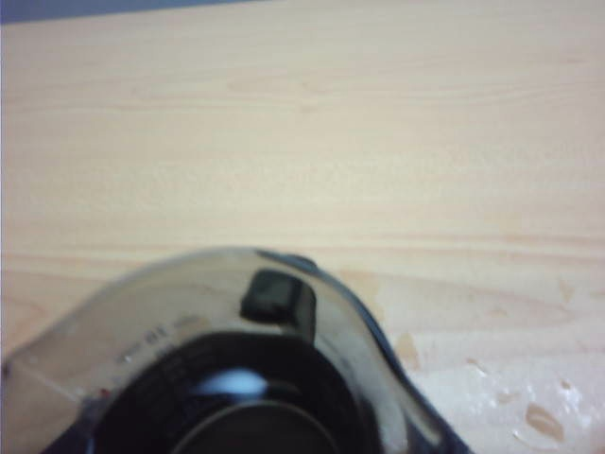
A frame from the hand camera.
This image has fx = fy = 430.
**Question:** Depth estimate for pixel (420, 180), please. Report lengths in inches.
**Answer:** 7.6 in

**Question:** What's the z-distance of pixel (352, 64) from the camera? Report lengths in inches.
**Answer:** 11.5 in

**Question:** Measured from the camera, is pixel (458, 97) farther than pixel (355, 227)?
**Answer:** Yep

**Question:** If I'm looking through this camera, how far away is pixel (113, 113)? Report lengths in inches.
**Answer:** 10.5 in

